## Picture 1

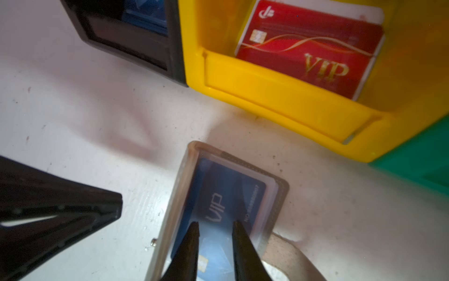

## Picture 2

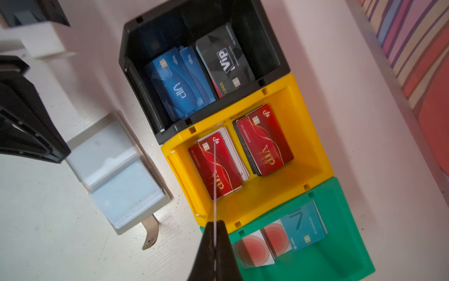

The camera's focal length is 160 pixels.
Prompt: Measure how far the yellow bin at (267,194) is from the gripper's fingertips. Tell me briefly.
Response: I'd put it at 118 millimeters.

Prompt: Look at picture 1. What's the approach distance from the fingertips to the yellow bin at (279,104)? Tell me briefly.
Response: Around 29 millimeters forward.

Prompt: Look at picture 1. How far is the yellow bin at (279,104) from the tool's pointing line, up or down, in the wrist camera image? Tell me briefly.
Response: The yellow bin at (279,104) is 63 millimeters up.

